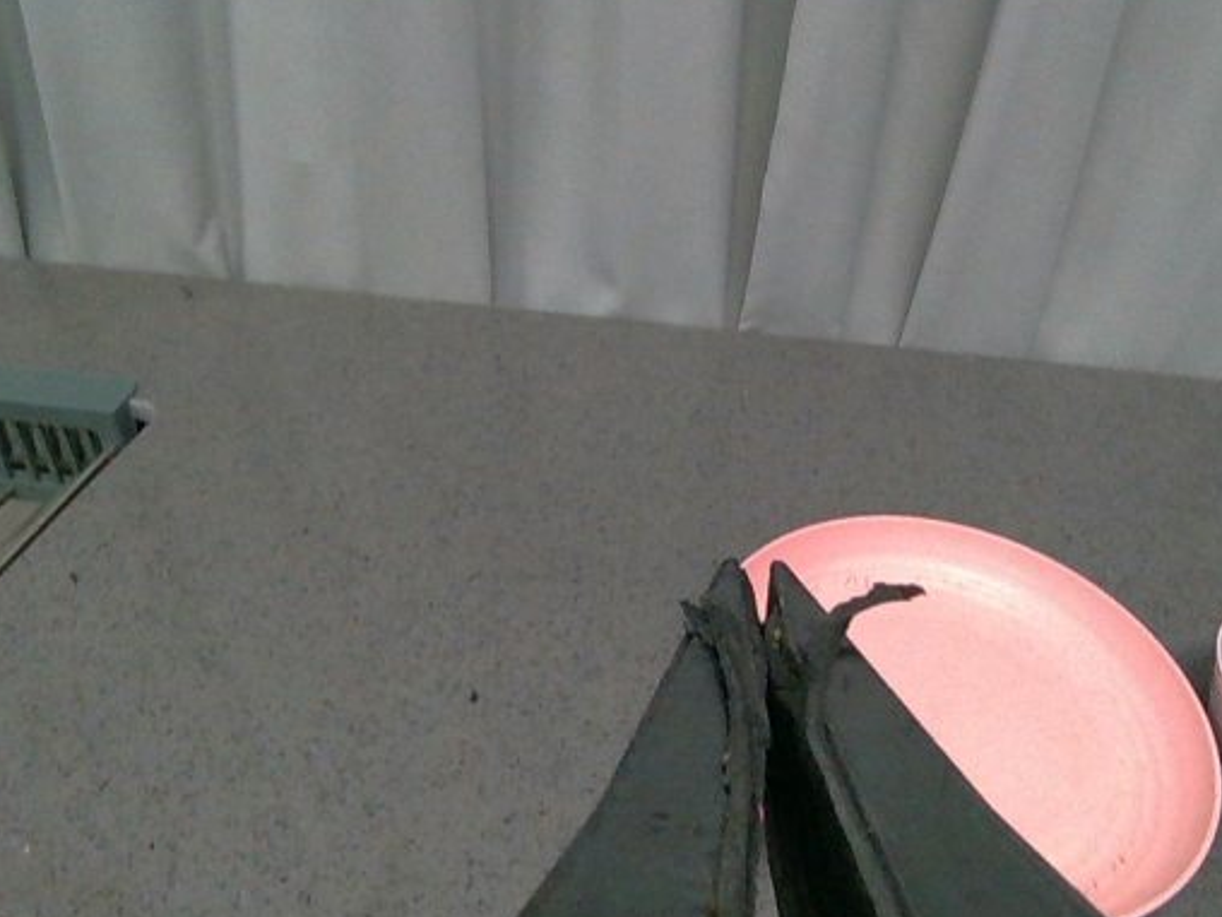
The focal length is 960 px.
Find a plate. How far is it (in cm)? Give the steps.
Location: (1035, 679)
Opposite edges: (845, 521), (1208, 844)
Size in the image = √((1208 - 845)² + (844 - 521)²) = 486 px
Actual size ≈ 21.2 cm
Distance = focal length × actual size / size in the image = 960 × 21.2 / 486 = 41.9 cm
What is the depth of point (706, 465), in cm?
60.3
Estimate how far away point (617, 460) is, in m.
0.603
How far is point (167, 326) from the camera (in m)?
0.715
